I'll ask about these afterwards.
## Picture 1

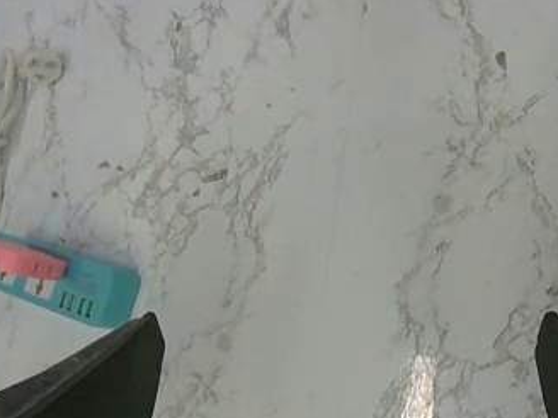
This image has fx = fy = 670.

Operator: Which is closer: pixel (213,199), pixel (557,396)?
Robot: pixel (557,396)
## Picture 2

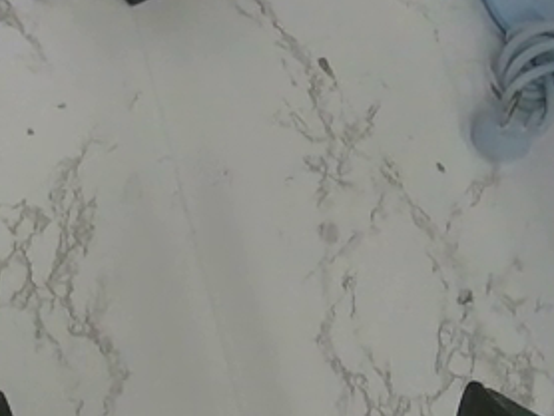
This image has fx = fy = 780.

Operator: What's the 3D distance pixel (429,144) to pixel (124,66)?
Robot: about 19.4 centimeters
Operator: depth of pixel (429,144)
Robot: about 50.3 centimeters
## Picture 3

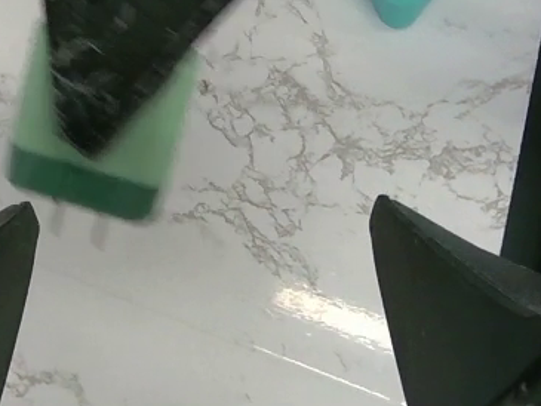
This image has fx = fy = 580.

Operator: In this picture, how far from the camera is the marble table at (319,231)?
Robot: about 39.5 centimeters
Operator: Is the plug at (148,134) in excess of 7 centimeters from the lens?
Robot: yes
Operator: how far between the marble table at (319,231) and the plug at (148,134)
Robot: about 25.6 centimeters
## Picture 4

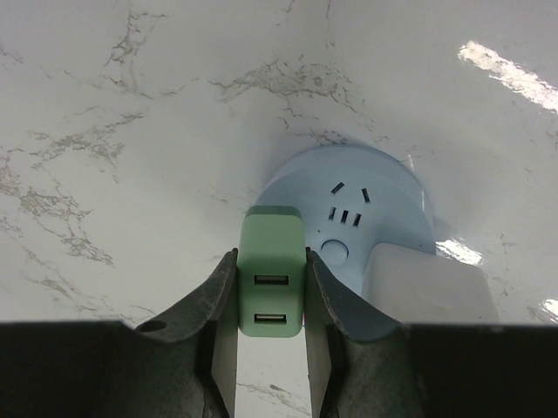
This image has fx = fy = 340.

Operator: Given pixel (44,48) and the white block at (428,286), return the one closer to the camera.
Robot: the white block at (428,286)
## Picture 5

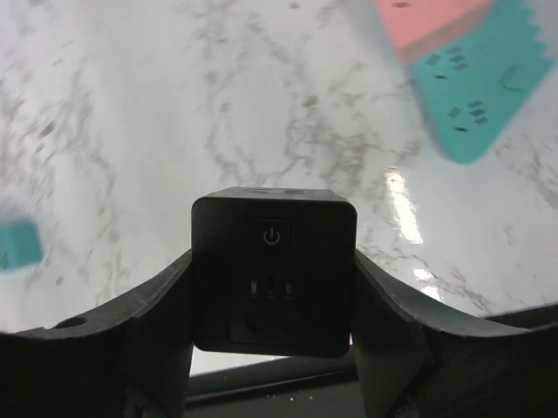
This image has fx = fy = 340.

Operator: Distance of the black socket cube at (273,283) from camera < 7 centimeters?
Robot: no
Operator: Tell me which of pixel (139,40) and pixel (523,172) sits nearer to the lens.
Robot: pixel (523,172)
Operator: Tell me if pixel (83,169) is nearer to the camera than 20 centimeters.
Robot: no
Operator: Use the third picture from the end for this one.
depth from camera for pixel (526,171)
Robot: about 43.0 centimeters
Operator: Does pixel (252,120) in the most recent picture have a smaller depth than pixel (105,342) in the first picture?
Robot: no
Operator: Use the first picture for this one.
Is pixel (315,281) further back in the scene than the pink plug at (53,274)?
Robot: no
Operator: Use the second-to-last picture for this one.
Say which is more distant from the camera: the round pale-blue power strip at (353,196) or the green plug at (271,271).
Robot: the round pale-blue power strip
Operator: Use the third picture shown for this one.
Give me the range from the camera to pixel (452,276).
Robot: about 10.1 centimeters
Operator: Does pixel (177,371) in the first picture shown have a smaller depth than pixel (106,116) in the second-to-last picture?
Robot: no
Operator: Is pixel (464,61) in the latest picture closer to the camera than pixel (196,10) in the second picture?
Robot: yes
